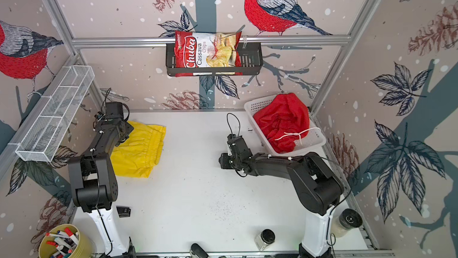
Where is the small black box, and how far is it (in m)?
(124, 211), 0.843 m
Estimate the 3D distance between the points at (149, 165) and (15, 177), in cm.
46.4
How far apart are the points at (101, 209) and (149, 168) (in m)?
0.448
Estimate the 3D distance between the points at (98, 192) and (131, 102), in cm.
80.6
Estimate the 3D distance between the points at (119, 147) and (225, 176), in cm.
50.5
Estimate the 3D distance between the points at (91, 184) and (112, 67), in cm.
73.4
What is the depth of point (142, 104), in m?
1.264
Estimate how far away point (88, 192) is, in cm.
52.2
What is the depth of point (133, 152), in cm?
102.1
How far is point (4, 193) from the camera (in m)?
0.653
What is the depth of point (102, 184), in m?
0.530
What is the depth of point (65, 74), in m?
0.883
